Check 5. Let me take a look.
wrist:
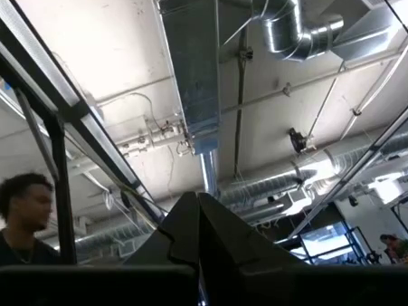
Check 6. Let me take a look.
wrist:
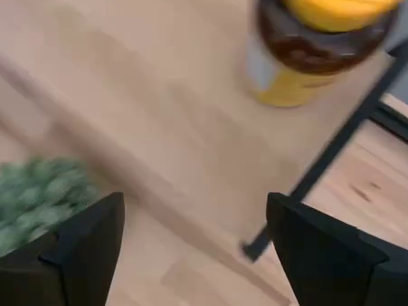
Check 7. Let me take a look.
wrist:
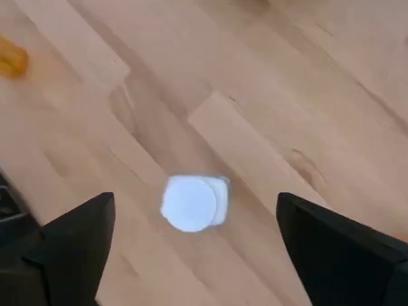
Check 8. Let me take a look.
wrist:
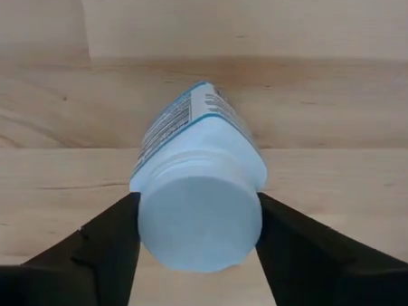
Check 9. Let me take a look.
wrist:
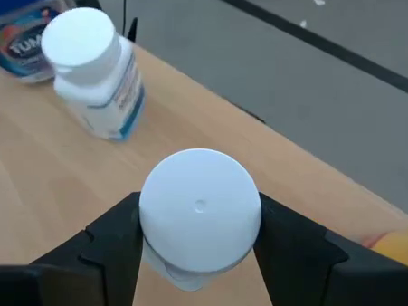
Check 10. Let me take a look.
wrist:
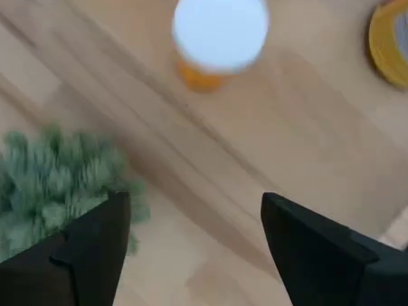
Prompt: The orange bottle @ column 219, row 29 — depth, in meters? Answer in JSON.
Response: {"value_m": 0.14}

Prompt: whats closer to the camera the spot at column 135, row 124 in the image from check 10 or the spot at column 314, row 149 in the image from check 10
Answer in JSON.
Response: {"value": "spot at column 314, row 149 in the image from check 10"}

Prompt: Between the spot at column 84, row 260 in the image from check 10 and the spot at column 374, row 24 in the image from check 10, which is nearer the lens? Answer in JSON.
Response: {"value": "spot at column 84, row 260 in the image from check 10"}

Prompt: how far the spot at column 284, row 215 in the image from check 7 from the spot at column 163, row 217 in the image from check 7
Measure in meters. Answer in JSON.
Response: {"value_m": 0.20}

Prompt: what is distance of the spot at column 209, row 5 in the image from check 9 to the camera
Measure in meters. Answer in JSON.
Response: {"value_m": 1.52}

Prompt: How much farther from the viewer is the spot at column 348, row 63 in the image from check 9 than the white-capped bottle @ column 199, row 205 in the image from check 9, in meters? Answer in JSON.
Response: {"value_m": 1.30}

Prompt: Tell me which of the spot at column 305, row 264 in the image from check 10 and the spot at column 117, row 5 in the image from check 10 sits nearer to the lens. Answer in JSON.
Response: {"value": "spot at column 305, row 264 in the image from check 10"}

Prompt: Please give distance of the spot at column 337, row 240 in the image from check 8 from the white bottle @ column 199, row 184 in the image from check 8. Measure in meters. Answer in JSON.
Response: {"value_m": 0.04}

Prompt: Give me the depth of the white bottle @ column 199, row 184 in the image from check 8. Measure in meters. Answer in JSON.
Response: {"value_m": 0.09}

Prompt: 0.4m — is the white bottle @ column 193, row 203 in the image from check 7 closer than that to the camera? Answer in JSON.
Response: {"value": true}

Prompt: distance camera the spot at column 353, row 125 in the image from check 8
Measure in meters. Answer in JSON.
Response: {"value_m": 0.17}

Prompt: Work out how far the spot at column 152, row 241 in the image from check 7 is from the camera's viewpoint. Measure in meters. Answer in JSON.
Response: {"value_m": 0.30}

